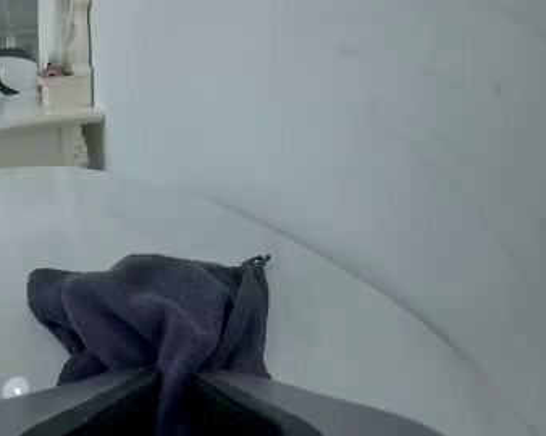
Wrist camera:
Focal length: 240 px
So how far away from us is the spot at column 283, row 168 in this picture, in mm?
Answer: roughly 271 mm
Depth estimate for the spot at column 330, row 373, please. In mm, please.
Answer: roughly 137 mm
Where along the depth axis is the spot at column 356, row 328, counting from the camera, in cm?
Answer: roughly 17.6 cm
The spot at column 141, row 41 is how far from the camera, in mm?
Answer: roughly 382 mm
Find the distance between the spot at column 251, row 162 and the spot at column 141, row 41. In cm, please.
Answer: roughly 36.2 cm
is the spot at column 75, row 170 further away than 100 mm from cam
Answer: yes
